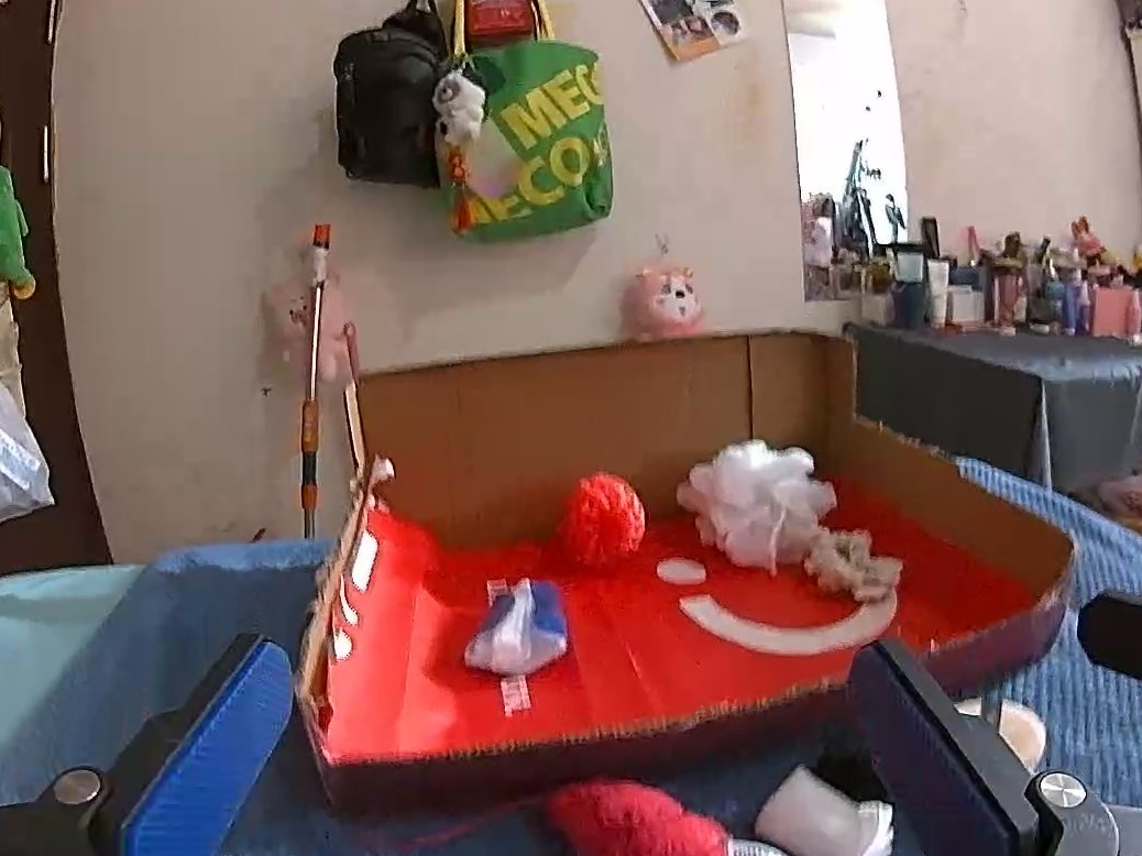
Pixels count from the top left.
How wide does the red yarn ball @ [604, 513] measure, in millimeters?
50 mm
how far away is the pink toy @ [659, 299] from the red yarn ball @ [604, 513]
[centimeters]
99 cm
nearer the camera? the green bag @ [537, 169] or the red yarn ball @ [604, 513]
the red yarn ball
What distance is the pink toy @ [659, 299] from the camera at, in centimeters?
132 cm
